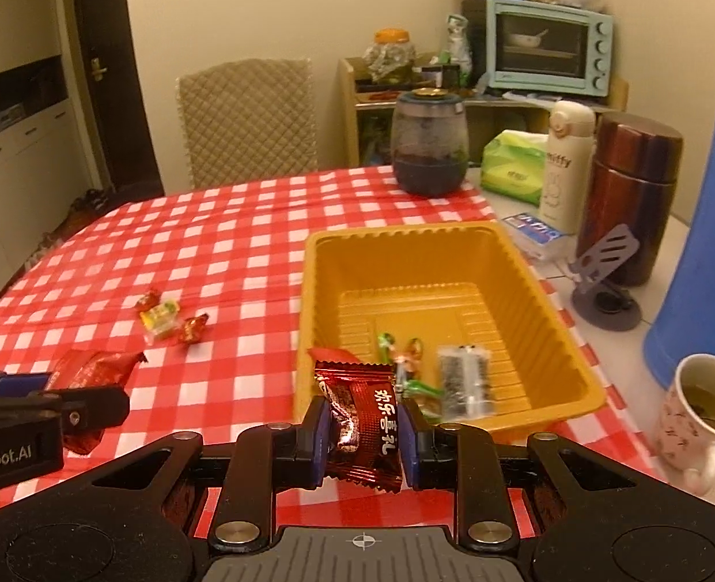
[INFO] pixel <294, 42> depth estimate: 130.6 cm
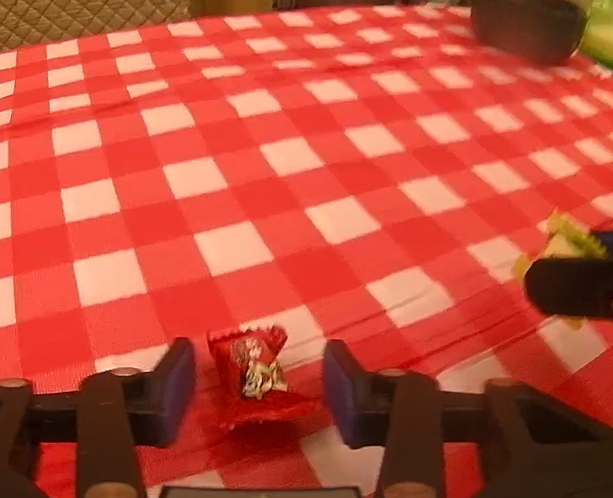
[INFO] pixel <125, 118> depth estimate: 28.9 cm
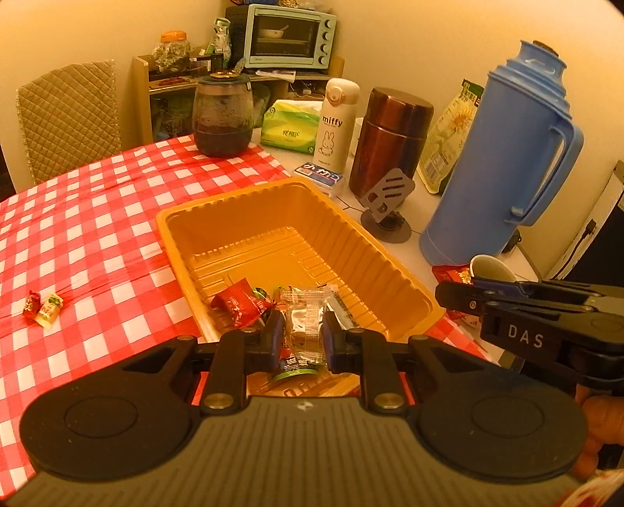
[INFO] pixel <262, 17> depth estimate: 90.9 cm
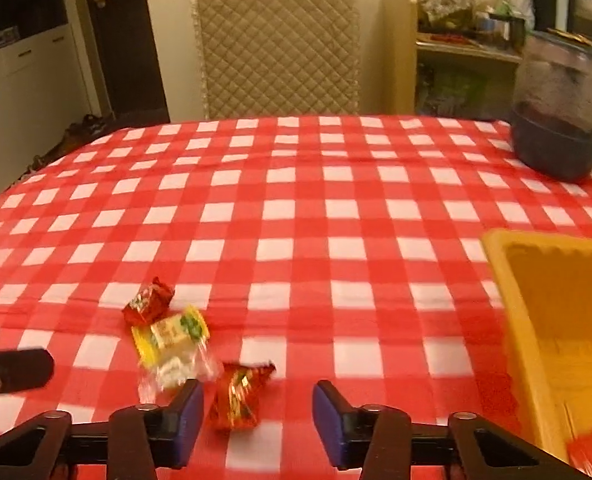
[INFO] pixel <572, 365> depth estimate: 21.5 cm
